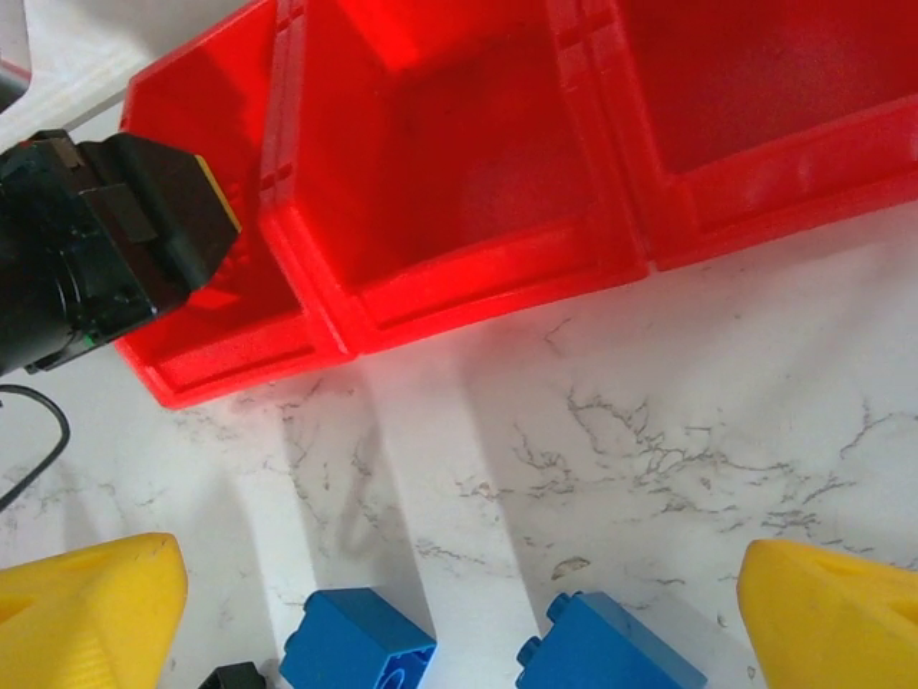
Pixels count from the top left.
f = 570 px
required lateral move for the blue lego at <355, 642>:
left
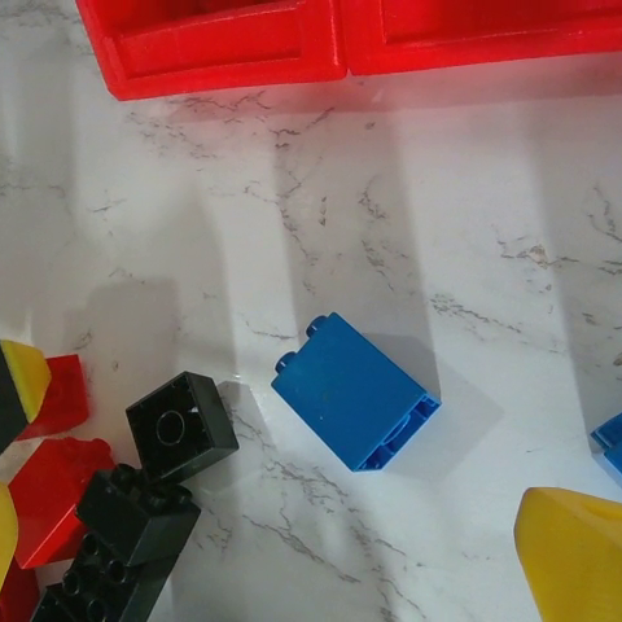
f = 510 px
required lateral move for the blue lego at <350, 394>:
right
